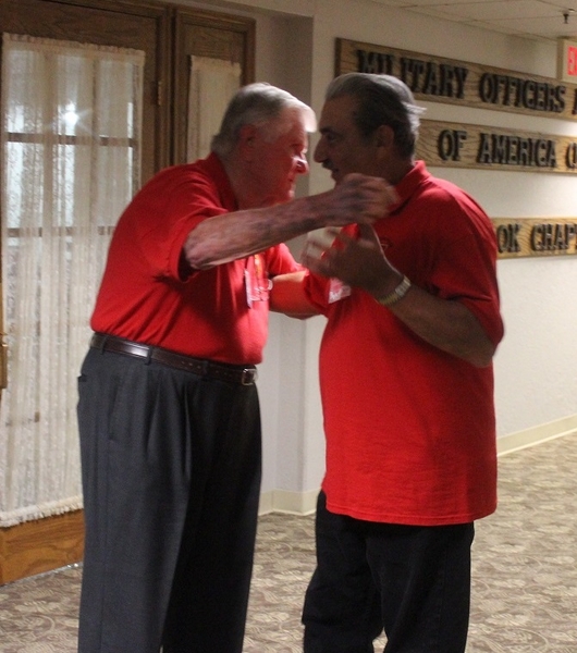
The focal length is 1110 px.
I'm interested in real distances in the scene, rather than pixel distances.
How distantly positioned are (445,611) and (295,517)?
2766mm

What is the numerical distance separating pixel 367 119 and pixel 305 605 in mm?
1081

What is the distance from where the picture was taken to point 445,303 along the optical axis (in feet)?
6.95

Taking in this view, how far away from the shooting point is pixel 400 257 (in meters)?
2.22

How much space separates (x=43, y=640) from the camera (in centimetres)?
351

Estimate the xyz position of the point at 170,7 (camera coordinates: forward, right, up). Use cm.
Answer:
(429, -45, 123)

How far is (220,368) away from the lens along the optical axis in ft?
7.93

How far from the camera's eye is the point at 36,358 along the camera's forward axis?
3.99 metres

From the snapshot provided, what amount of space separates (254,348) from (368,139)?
55 cm

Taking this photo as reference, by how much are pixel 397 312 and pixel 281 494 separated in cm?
308

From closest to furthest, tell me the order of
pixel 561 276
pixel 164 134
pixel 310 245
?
pixel 310 245
pixel 164 134
pixel 561 276

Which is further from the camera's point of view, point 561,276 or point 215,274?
point 561,276

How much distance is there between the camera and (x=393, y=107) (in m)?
2.23

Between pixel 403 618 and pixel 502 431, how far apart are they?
429cm

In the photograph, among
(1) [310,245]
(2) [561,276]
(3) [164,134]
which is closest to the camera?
(1) [310,245]

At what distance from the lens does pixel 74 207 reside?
4.01 meters

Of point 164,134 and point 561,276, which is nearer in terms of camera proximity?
point 164,134

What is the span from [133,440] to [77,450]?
1867 mm

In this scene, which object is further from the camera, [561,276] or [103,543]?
[561,276]

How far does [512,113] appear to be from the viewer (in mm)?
6281

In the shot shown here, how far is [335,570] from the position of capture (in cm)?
241

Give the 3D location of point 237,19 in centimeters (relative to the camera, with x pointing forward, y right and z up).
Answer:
(459, -21, 127)

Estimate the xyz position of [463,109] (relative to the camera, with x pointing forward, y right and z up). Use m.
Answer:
(5.88, 0.92, 1.15)
